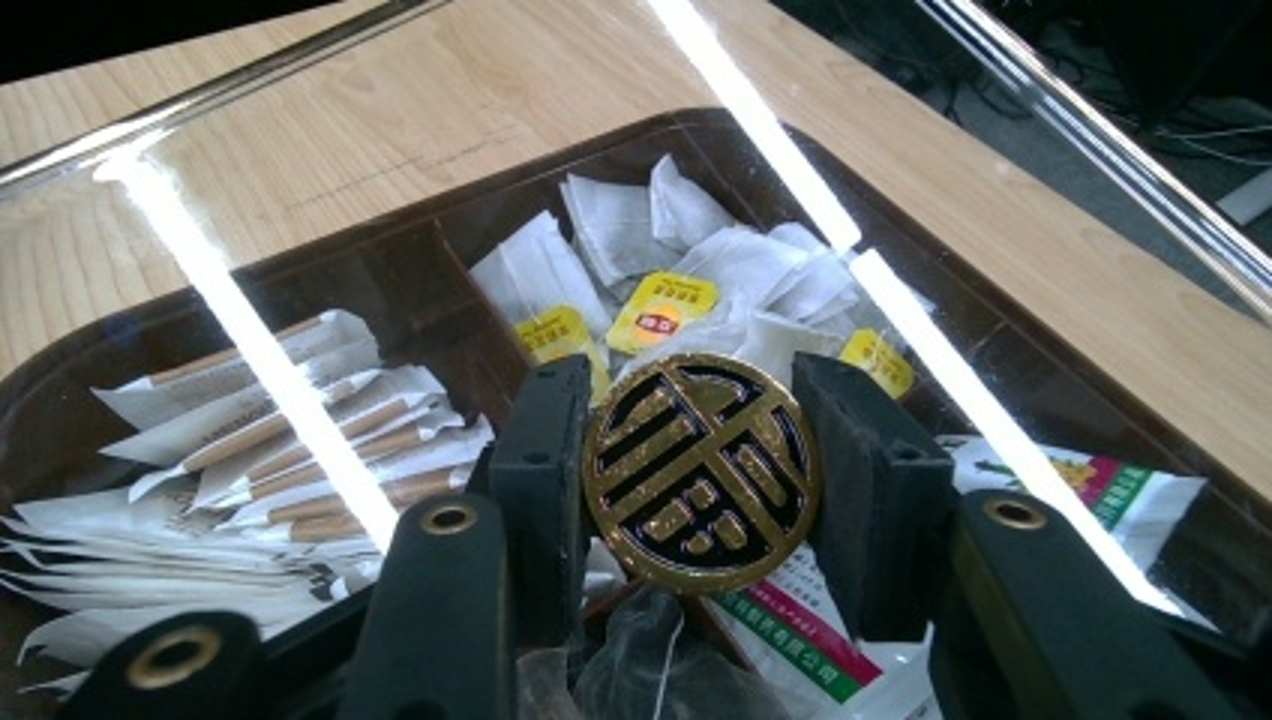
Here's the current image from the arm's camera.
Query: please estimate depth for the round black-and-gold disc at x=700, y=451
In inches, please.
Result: 3.5 in
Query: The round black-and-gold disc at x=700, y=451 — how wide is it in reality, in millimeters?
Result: 32 mm
